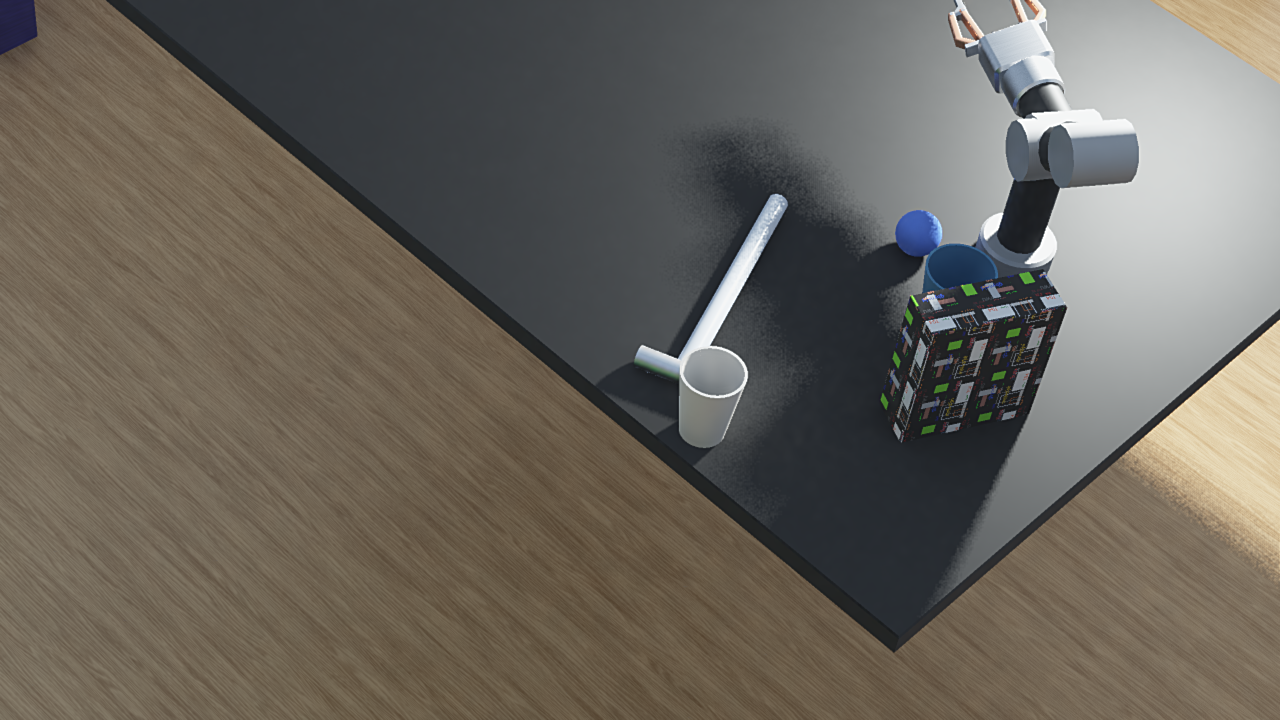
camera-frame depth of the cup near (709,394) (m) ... 2.72
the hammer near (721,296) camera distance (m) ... 2.83
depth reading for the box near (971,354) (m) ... 2.66
